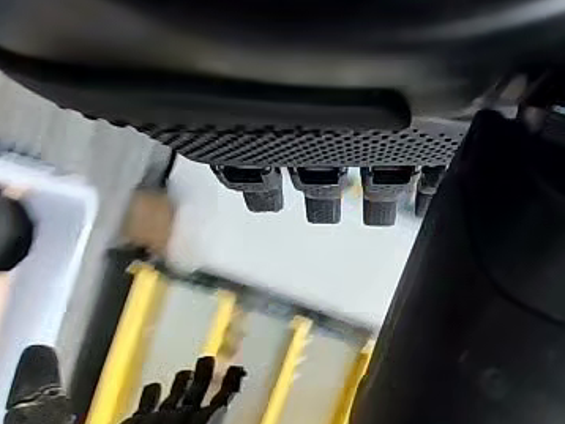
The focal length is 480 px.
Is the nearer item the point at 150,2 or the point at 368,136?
the point at 150,2

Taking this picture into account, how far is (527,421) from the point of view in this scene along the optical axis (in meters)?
0.061

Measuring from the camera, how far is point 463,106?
0.061m

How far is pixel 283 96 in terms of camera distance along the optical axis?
6.2 centimetres

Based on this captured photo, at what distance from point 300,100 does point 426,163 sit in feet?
0.118

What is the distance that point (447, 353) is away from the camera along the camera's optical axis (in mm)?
64

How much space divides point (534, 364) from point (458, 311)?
1.2cm

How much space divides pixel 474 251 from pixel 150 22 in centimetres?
4.6

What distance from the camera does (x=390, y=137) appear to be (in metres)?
0.078

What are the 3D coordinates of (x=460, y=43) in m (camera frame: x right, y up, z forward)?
(0.019, 0.018, 0.051)

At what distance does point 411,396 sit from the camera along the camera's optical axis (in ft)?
0.228

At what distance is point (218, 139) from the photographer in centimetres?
8.6

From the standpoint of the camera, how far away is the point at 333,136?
8.0cm

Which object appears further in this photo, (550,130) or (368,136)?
(368,136)

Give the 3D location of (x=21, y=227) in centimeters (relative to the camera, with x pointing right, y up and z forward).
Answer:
(-37.2, -2.7, 78.0)

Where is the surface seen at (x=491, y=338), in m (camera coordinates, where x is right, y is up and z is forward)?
(0.028, -0.017, 0.060)

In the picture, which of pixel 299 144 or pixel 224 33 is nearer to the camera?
pixel 224 33

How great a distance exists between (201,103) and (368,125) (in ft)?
0.071

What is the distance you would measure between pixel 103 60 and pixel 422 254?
0.156 ft

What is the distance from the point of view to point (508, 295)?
5.8 cm

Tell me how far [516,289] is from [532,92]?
0.024 metres
